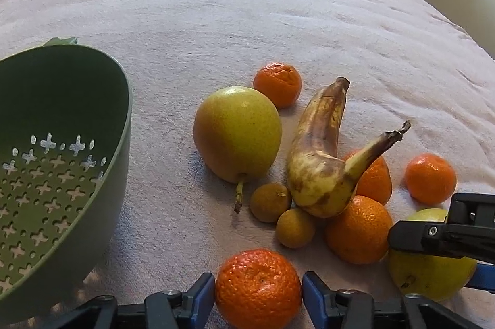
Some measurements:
Prompt: Which half of the photo should I crop off to keep the part of the green perforated bowl at (x=34, y=134), right or left?
Response: right

Prompt: Which thirds line would the green perforated bowl at (x=34, y=134) have to cross the centre of the frame to reach: right or left?
Response: right

